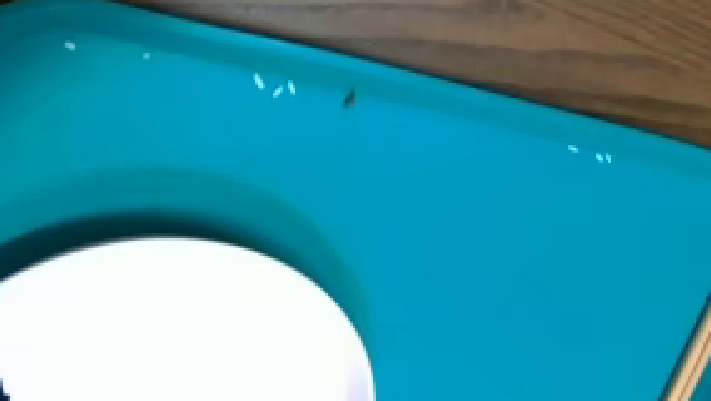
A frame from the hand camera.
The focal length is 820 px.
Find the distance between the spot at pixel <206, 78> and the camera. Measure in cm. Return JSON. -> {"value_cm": 28.8}
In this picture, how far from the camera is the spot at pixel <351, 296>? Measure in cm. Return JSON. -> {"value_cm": 34.6}
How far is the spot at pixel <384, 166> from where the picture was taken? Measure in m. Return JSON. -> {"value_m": 0.326}
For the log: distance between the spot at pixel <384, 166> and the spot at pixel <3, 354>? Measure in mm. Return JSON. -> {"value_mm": 152}
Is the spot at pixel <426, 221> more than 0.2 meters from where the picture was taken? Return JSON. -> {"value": true}
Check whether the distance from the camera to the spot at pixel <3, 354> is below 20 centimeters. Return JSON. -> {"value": false}
